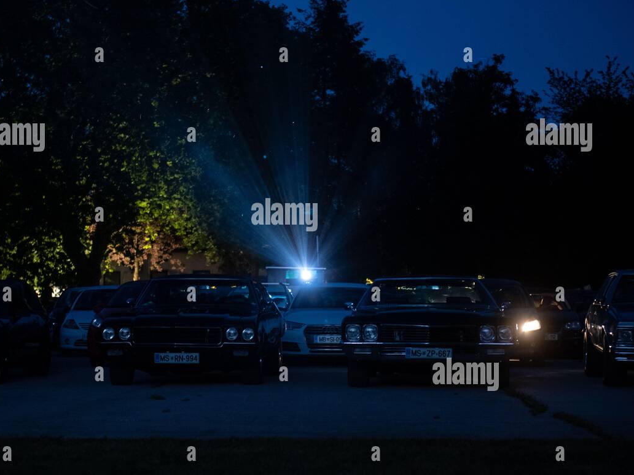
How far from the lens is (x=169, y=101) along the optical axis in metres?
42.5

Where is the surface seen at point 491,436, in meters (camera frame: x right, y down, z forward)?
(1.53, 1.76, 10.62)

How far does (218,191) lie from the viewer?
49.1 m

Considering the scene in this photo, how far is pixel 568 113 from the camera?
49.4 m

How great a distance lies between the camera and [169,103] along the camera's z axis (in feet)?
140

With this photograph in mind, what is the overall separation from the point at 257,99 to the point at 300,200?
19.4ft

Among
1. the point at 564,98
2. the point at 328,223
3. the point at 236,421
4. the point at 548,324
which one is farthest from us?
the point at 328,223

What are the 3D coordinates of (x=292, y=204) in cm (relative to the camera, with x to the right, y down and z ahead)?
(-115, -155, 5559)

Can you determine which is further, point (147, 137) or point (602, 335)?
point (147, 137)

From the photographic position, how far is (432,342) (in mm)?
16385

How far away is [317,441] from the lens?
1001cm

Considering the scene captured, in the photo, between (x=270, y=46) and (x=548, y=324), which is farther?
(x=270, y=46)

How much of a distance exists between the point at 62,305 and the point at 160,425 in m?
22.1

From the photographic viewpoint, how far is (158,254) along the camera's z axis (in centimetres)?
5657

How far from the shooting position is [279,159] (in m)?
56.0

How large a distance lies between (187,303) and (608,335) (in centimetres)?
629

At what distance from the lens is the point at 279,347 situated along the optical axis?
19560 millimetres

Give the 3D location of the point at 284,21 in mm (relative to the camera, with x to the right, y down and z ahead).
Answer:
(-1567, -10509, 58374)

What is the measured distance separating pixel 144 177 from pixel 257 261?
23.4 meters

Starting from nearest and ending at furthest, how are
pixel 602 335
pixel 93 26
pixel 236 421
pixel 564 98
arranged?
pixel 236 421 → pixel 602 335 → pixel 93 26 → pixel 564 98

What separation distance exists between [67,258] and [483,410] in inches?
1262

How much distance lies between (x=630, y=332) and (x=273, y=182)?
4016cm

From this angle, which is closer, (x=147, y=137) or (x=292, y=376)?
(x=292, y=376)
